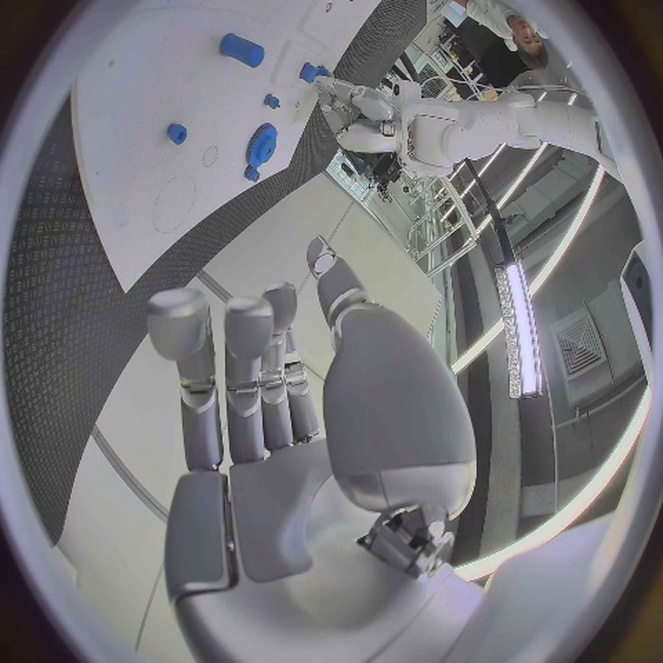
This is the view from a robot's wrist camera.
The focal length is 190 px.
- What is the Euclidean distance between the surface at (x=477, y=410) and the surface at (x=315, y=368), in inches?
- Approx. 80.4 in
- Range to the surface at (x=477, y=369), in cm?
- Approx. 189.3 cm
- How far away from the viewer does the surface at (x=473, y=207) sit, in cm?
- Approx. 266.1 cm
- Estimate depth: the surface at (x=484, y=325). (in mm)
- Approx. 1919 mm
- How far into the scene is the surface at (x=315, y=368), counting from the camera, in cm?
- Approx. 104.2 cm
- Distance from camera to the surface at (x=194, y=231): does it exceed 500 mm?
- No
